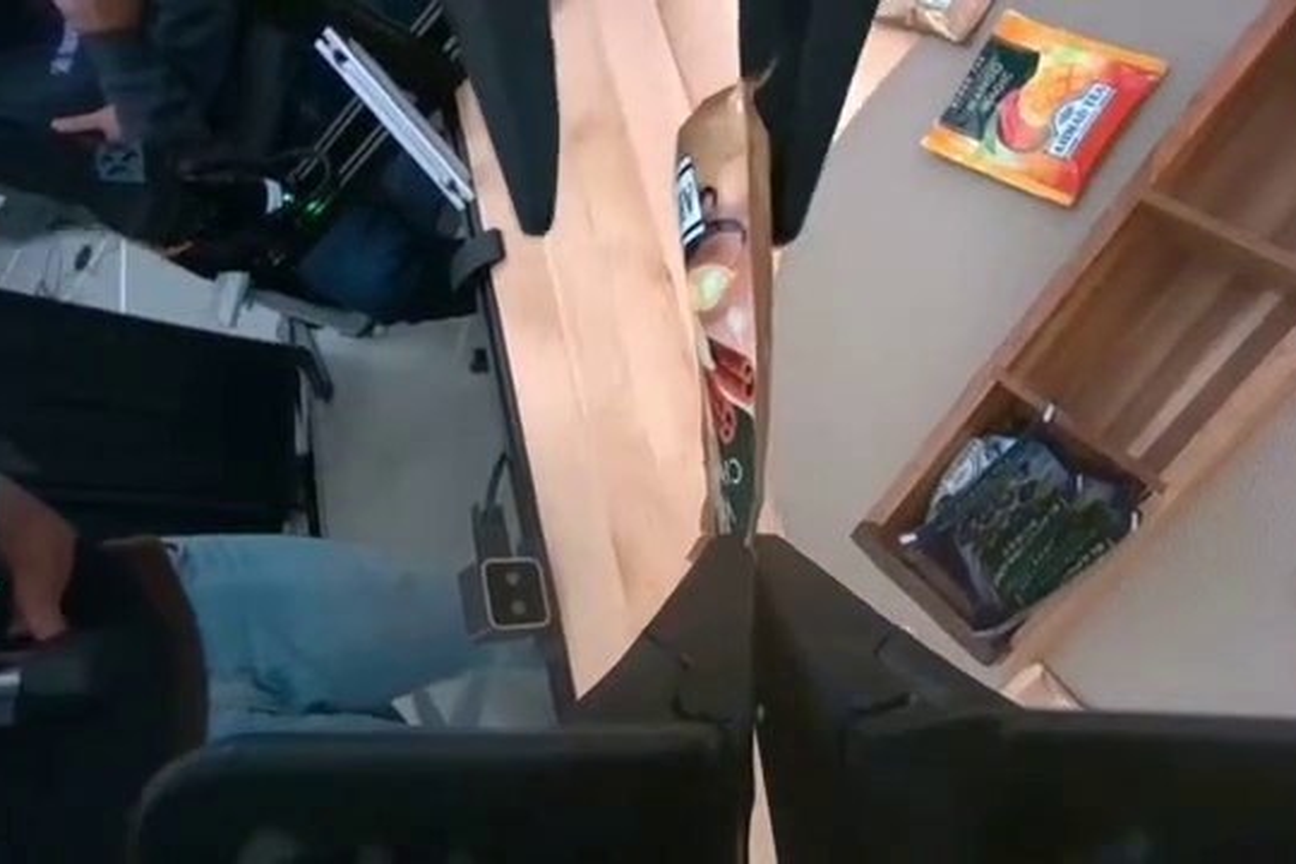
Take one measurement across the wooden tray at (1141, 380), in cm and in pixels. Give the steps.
Real span: about 8.0 cm
Edges: (1079, 253), (1275, 407)
Span in pixels = sqrt((1275 - 1079)^2 + (407 - 253)^2) = 249 px
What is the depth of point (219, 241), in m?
0.73
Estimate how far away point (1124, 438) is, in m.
0.29
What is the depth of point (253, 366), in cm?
227.9
